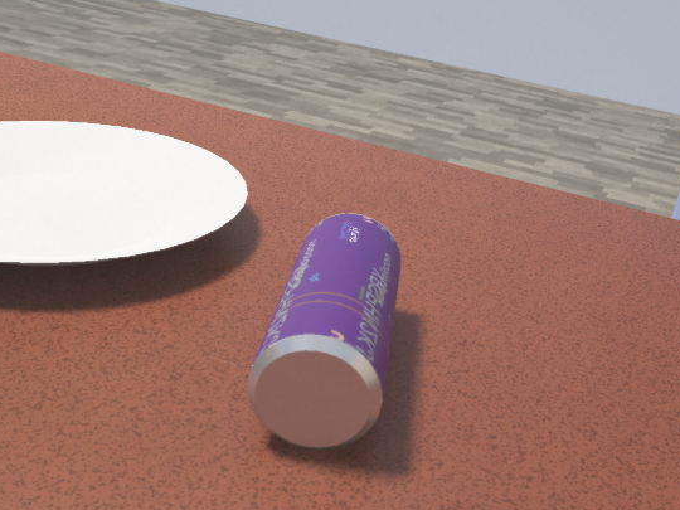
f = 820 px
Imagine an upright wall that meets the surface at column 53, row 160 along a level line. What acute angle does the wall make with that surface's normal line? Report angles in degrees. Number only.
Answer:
21
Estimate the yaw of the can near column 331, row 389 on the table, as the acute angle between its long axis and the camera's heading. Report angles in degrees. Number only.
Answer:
4
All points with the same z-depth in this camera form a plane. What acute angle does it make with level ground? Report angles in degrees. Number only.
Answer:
65
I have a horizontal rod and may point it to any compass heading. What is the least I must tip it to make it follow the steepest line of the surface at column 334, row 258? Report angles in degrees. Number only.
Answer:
9
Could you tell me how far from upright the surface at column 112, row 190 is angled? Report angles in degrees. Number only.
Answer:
90
